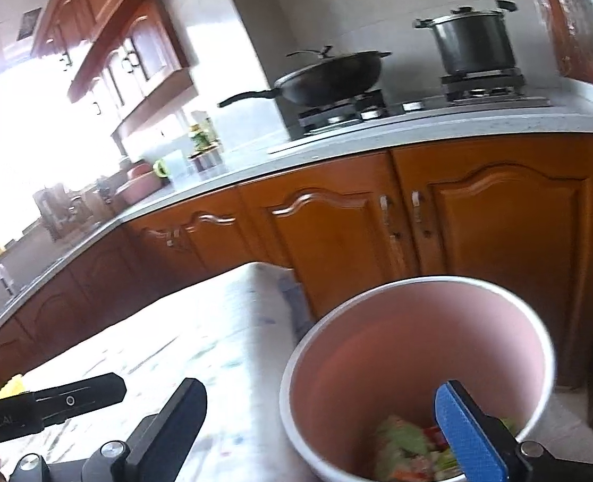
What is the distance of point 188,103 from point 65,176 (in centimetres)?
86.1

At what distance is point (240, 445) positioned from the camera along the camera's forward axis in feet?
0.708

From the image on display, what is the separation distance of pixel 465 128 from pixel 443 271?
0.339 metres

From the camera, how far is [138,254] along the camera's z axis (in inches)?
60.21

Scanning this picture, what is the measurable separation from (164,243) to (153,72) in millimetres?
775

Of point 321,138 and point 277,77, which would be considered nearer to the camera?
point 321,138

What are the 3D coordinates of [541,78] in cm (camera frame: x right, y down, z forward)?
(75.3, -56.7, 73.6)

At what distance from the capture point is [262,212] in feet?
2.998

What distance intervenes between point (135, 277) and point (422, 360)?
1521mm

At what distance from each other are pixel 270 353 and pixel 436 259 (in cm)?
51.1

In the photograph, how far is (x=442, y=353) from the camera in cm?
29.6

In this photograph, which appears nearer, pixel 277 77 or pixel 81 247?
pixel 277 77

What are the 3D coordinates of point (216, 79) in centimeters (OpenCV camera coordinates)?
(-31.1, -63.1, 113.2)

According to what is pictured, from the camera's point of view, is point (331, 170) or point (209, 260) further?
point (209, 260)

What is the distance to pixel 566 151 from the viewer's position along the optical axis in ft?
1.354

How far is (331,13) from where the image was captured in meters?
0.996

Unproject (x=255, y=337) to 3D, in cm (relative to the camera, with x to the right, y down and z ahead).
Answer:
(-4.5, 10.3, 34.1)

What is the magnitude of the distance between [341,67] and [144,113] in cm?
133.4

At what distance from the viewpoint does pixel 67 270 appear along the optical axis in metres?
1.260

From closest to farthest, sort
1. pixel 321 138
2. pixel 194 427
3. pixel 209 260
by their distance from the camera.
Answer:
1. pixel 194 427
2. pixel 321 138
3. pixel 209 260

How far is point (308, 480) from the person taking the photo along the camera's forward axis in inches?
7.41

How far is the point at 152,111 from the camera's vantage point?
168.2 cm

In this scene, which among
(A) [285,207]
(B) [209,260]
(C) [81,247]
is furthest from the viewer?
(C) [81,247]
